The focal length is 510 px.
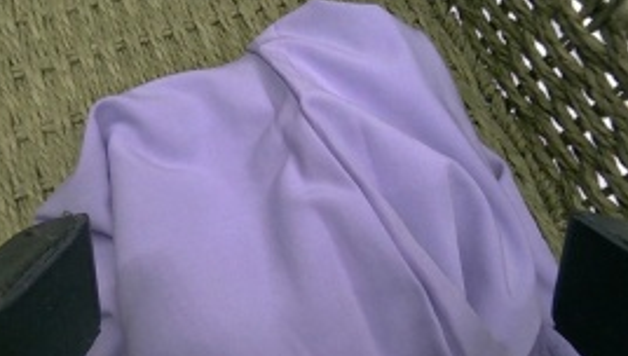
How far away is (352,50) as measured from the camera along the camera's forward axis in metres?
0.151

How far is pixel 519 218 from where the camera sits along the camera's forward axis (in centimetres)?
14.4

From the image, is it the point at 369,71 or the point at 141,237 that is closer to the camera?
the point at 141,237

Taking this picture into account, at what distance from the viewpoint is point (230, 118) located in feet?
0.451

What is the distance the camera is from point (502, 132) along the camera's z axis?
202mm

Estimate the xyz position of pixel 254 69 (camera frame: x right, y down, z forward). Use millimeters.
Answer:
(-17, -31, 144)

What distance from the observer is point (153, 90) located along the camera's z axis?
0.140m

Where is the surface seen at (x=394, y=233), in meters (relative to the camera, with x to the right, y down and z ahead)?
(0.018, 0.012, 0.113)

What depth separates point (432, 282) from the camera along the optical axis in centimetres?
10.8

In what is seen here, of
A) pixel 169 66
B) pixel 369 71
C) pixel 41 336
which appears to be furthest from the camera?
pixel 169 66

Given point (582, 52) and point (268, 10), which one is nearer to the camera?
point (582, 52)

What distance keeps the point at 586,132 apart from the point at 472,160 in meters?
0.053

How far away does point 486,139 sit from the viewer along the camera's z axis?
19.9 centimetres

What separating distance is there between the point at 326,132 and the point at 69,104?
11.7cm

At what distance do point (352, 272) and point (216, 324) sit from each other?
0.031 metres

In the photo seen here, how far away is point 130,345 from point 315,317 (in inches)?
1.61

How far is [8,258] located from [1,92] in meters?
0.148

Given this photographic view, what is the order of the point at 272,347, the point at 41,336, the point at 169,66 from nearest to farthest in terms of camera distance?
1. the point at 41,336
2. the point at 272,347
3. the point at 169,66

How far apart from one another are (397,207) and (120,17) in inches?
5.90

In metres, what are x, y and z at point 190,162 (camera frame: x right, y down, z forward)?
(-0.032, -0.004, 0.130)

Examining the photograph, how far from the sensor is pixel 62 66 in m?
0.195

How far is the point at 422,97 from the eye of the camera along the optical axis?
148 mm

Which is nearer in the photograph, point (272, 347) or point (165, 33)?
point (272, 347)
